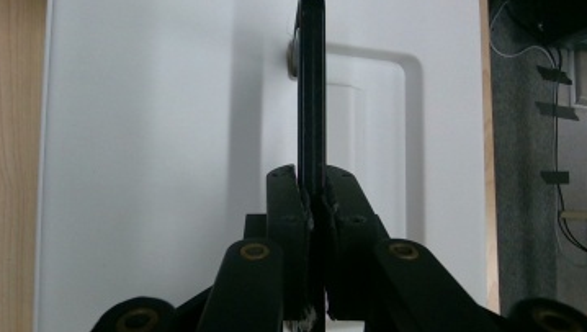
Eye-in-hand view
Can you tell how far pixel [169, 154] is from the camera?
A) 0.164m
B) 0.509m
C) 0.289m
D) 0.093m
A
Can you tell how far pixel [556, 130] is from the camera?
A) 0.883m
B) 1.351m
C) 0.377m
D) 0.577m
B
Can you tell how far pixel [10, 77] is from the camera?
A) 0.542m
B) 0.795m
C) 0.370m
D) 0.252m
D
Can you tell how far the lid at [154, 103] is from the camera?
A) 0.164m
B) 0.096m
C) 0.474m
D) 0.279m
A
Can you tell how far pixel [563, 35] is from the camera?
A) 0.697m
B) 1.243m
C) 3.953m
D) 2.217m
B
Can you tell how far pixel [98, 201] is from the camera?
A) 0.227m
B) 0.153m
B
